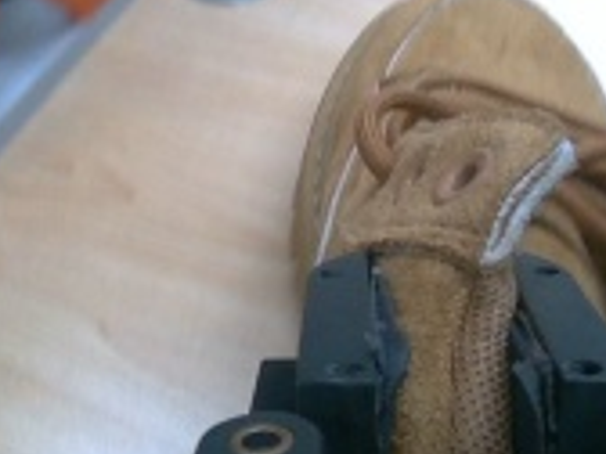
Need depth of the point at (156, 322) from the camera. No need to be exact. 10 in from the camera.
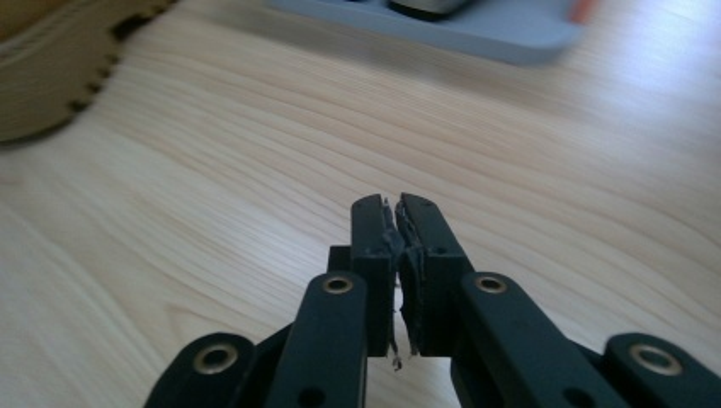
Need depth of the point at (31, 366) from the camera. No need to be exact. 6 in from the camera.
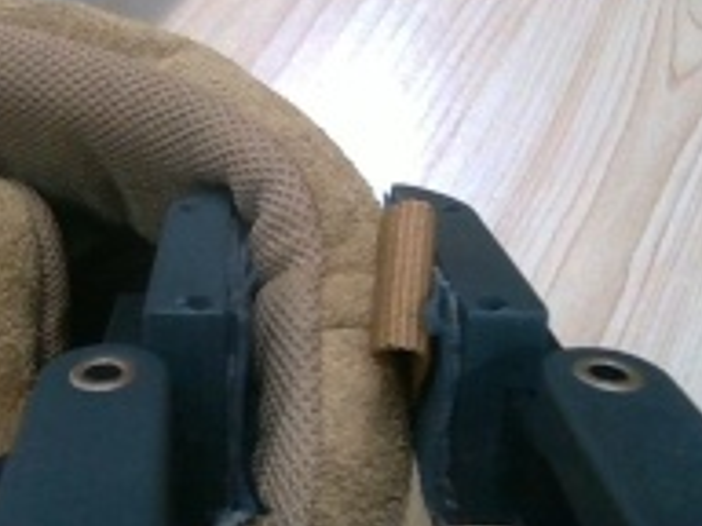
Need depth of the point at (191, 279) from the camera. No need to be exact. 3 in from the camera.
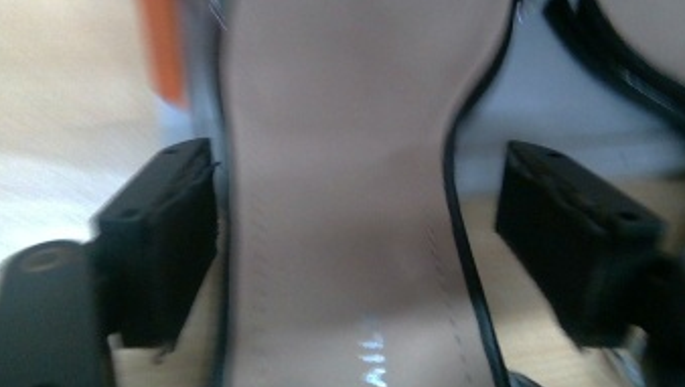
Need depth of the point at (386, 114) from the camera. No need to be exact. 5 in from the camera.
